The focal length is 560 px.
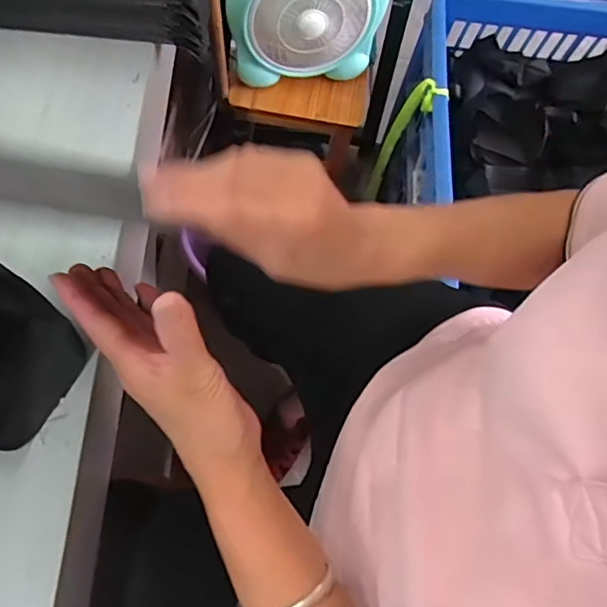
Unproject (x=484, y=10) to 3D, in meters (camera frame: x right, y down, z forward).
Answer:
(0.310, -0.507, 0.947)

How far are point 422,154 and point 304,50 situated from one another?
0.902 ft

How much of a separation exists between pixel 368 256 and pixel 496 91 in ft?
2.178

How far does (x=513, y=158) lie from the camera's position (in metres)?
0.904

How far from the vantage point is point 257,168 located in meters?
0.329

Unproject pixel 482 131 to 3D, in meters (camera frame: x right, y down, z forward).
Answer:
(0.282, -0.278, 0.900)

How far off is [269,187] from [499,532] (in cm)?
20.7

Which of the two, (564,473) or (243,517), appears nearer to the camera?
(564,473)

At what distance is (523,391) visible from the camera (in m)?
0.284

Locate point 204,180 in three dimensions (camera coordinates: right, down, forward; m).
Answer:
(-0.058, -0.072, 0.316)

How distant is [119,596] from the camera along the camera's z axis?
19.29 inches

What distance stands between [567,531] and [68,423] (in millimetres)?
334

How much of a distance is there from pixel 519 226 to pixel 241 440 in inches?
9.45

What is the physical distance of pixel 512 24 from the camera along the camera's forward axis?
3.182ft

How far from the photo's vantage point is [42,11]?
505mm

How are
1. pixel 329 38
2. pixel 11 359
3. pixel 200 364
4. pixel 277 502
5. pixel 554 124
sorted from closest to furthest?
pixel 200 364
pixel 277 502
pixel 11 359
pixel 329 38
pixel 554 124

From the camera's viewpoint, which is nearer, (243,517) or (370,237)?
(243,517)

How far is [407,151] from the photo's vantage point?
3.462ft

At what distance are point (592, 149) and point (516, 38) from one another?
0.283 meters

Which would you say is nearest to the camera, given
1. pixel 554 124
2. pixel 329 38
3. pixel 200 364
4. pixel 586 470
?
pixel 586 470

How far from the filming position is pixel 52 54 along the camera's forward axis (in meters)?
0.534

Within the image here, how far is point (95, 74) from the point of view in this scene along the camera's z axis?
1.760 feet
